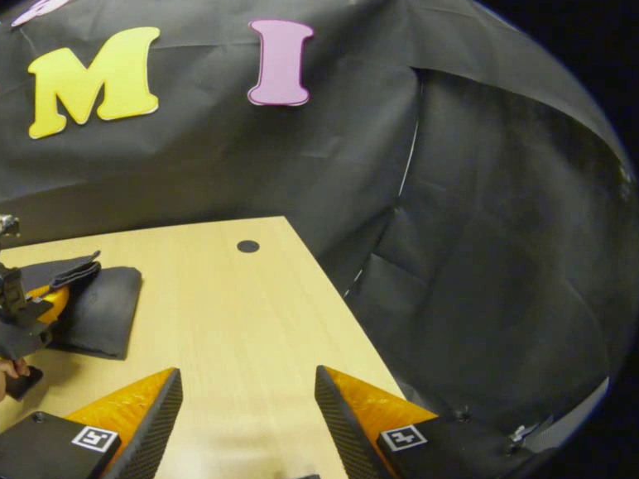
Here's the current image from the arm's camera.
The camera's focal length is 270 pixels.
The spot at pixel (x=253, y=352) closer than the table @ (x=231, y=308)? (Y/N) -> Y
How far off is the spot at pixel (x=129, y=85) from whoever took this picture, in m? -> 0.314
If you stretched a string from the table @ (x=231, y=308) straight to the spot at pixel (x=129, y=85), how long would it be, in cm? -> 51.1
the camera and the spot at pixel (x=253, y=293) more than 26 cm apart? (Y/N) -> Y
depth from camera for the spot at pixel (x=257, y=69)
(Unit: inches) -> 16.1
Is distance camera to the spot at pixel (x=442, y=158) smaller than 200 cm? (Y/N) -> Y
